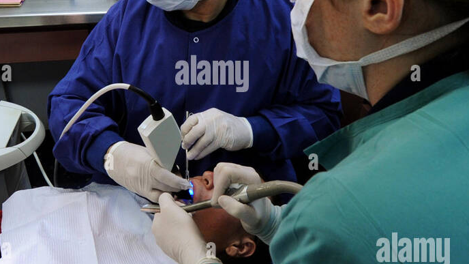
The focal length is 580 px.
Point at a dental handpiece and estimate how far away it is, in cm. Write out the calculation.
Position in the image: (242, 195)
Edges: (141, 209), (300, 186)
Size in the image = √((300 − 141)² + (209 − 186)²) = 161 px
Physical size ≈ 19.2 cm
Depth = focal length × physical size ÷ size in the image = 580 × 19.2 ÷ 161 = 69.2 cm
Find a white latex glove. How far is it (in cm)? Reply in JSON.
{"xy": [181, 237], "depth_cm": 71.1}
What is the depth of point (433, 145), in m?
0.423
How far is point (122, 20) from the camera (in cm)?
93.9
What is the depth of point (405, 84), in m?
0.516
